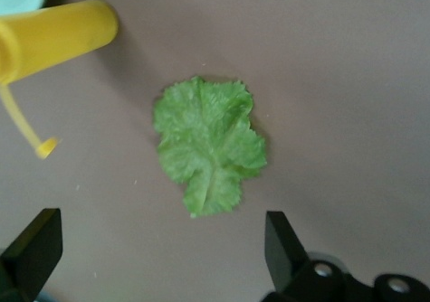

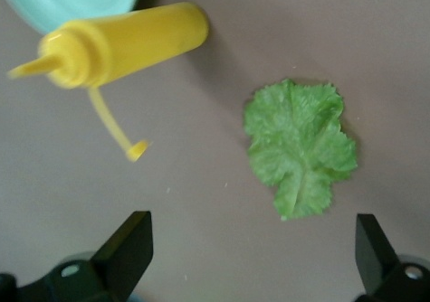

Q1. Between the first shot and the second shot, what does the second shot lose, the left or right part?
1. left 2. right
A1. 2

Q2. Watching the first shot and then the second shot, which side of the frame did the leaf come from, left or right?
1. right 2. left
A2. 2

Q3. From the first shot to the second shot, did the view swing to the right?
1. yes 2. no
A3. 2

